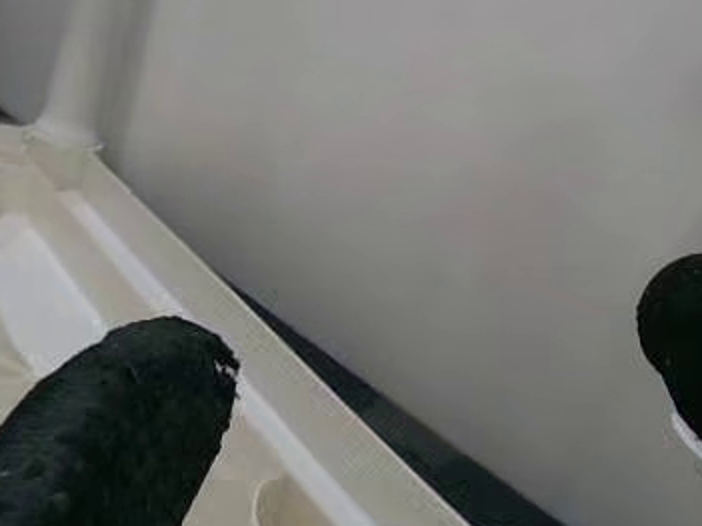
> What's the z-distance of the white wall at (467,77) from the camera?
It's roughly 44.4 cm from the lens.
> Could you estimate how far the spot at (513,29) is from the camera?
That's 42.6 cm.
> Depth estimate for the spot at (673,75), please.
The camera is 37.7 cm from the spot at (673,75).
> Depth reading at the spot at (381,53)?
Depth: 47.6 cm.
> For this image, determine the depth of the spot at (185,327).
It's 9.9 cm away.
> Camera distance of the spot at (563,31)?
About 40.9 cm.
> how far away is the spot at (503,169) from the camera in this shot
43.3 cm from the camera.
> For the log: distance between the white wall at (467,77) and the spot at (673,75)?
Approximately 11.2 cm.
